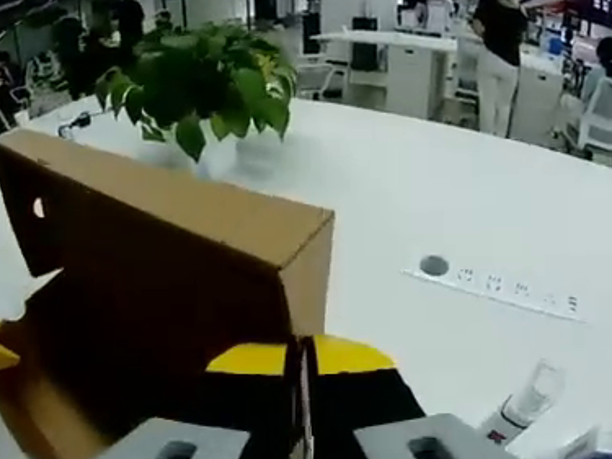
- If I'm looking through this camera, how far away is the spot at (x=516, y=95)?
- 2149 mm.
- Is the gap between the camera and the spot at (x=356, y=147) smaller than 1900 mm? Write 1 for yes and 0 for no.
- 1
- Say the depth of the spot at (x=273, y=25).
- 5058 mm.
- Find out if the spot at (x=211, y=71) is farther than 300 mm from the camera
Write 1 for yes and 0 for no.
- 1
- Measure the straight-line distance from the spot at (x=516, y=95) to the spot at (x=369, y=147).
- 2198 mm.
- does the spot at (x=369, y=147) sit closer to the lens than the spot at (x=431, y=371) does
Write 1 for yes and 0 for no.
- 0
